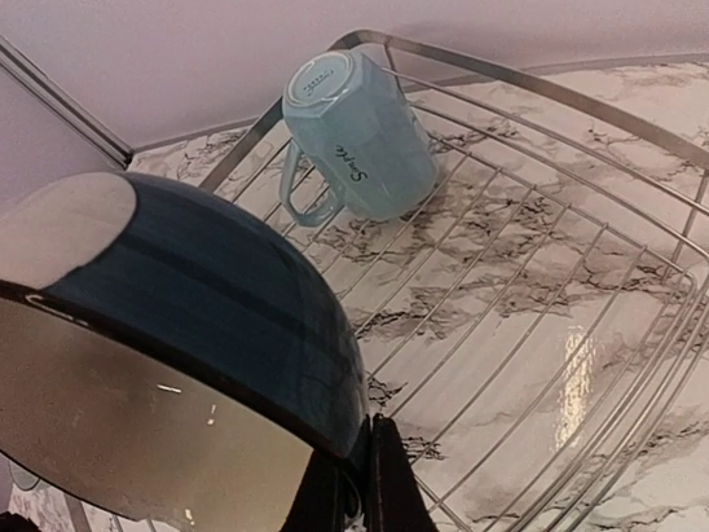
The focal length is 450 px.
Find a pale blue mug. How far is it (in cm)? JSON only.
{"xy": [359, 137], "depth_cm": 26.5}
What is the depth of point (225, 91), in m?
0.53
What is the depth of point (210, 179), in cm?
32.1
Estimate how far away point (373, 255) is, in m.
0.35
